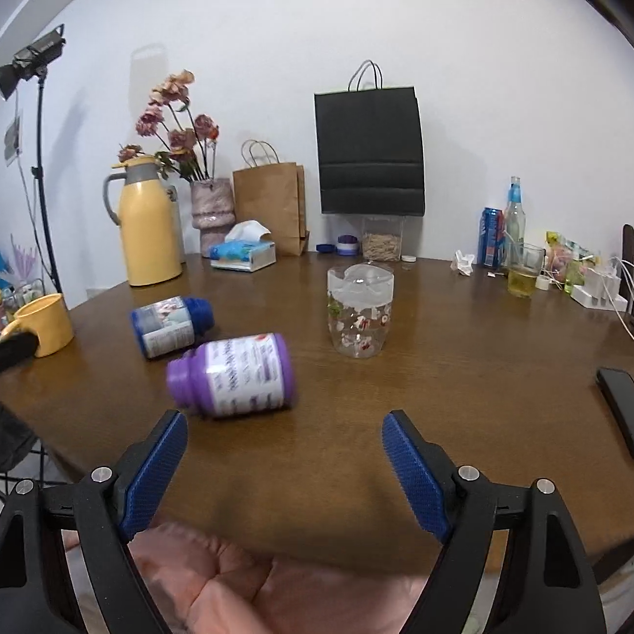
[request] With image x growing to the right, if the target is the blue-capped bottle @ (171, 325) and the gripper is at the yellow mug, is the error (target x minus gripper x) positive or negative?
(a) positive
(b) negative
[reply] a
[request] If we want the yellow mug and the blue-capped bottle @ (171, 325) less likely to touch, which way should the blue-capped bottle @ (171, 325) be nudged sideways in the picture, right or left?
(a) left
(b) right
[reply] b
[request] Raising the minimum range of a depth filter until one of the yellow mug or the purple bottle @ (234, 375) is dropped, which goes first?
(a) the yellow mug
(b) the purple bottle
[reply] b
[request] Should the photographer's focus distance for the blue-capped bottle @ (171, 325) be set farther or nearer compared with that for the purple bottle @ (234, 375)?
(a) nearer
(b) farther
[reply] b
